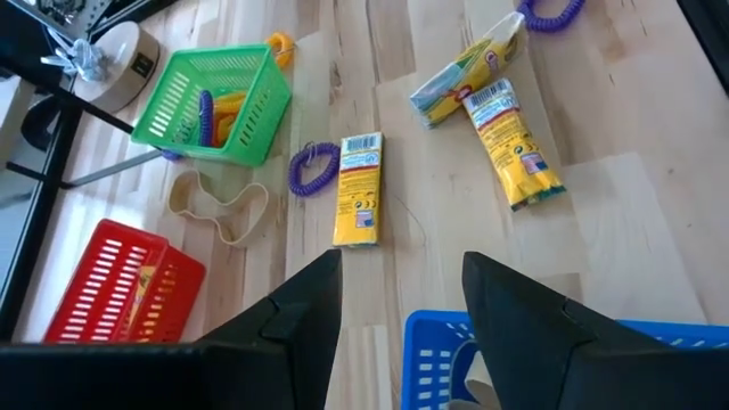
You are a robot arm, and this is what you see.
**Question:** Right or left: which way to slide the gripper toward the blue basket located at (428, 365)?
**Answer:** right

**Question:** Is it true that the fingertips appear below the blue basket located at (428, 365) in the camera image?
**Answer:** No.

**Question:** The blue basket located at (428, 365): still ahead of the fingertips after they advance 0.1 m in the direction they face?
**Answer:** No.

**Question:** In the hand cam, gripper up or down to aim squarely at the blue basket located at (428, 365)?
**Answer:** down

